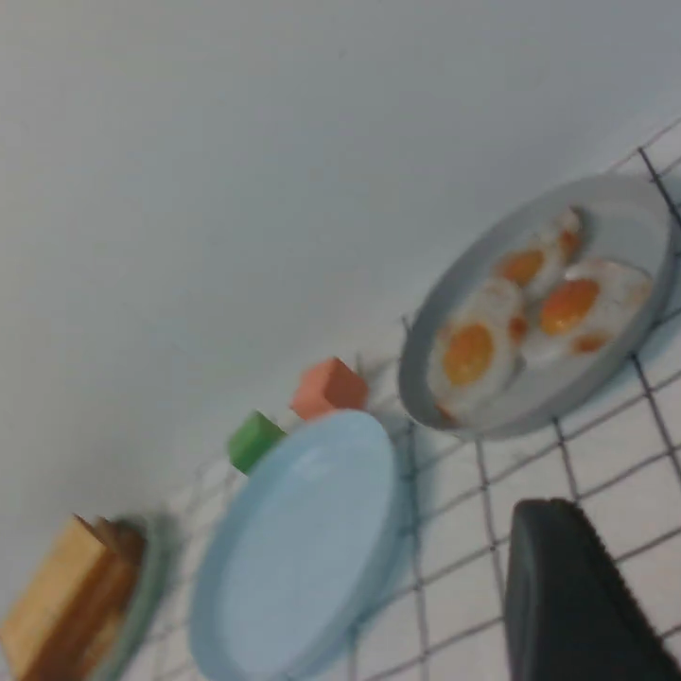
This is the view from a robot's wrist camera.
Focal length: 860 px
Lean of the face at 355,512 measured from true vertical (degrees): 89°
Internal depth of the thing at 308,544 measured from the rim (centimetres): 1.6 cm
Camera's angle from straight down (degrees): 67°
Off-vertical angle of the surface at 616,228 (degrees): 81°
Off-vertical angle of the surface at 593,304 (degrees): 83°
